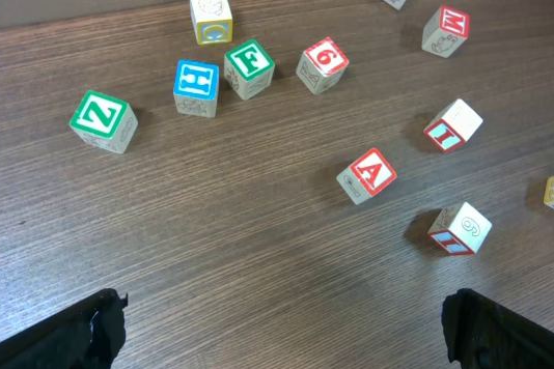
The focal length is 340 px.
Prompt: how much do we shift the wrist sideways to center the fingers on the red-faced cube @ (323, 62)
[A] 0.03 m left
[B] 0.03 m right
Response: B

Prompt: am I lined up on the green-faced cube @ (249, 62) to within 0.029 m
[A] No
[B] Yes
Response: A

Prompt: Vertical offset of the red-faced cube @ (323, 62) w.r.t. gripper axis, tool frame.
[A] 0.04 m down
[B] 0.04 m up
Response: B

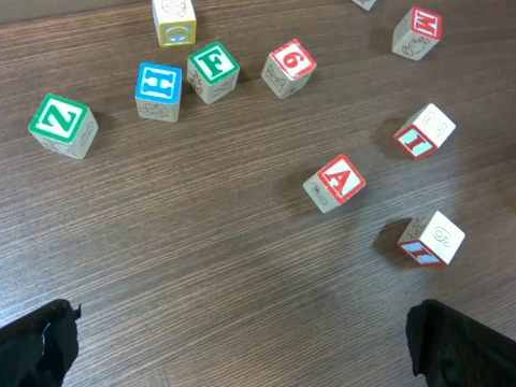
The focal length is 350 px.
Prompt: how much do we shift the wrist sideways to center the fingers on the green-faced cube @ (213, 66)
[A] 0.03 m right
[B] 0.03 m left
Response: B

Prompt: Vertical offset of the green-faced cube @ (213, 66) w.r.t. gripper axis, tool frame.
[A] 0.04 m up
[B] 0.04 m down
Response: A

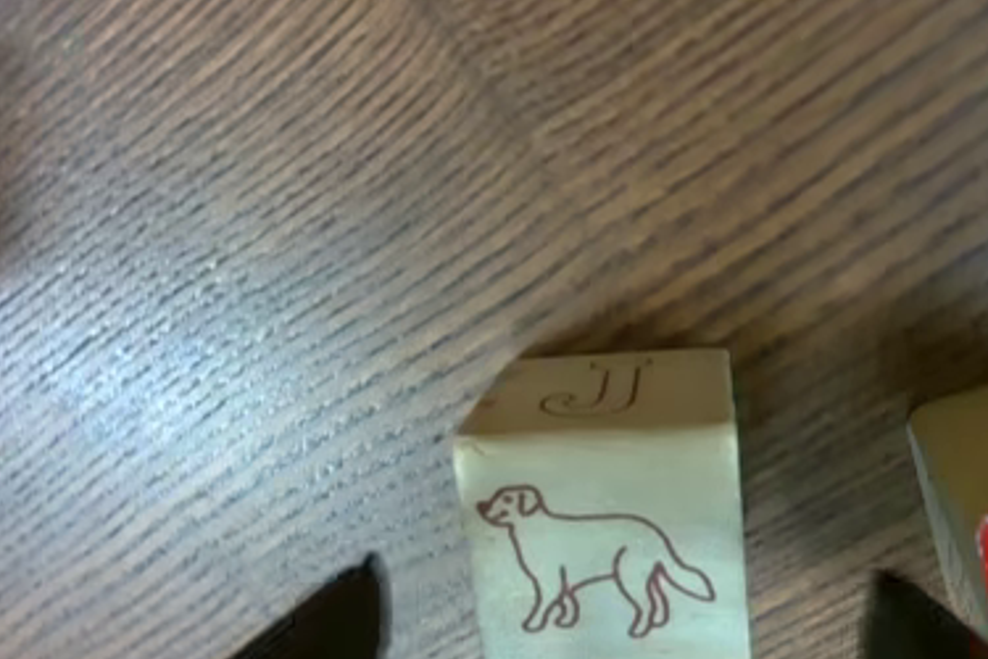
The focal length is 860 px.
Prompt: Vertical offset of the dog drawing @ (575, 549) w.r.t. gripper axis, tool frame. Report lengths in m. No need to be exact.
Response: 0.01 m up.

